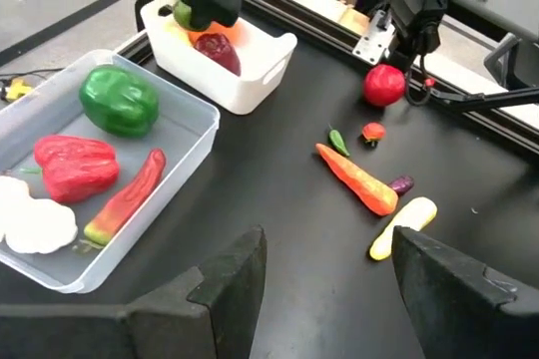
fingertips to the red pepper at 75,160, forward component along the approach axis only (inches)?
9.1 inches
Tell me the sideways distance I'd have to cover to line up with the red pepper at 75,160. Use inches.
9.9 inches left
I need to line up with the green pepper at 117,95. How far sideways (inches)?
9.0 inches left
What's the z-distance of the green pepper at 117,95 from the camera (inches)?
14.9 inches
vertical distance from gripper axis to the green pepper at 117,95 (gripper frame) (inches)?
0.9 inches up
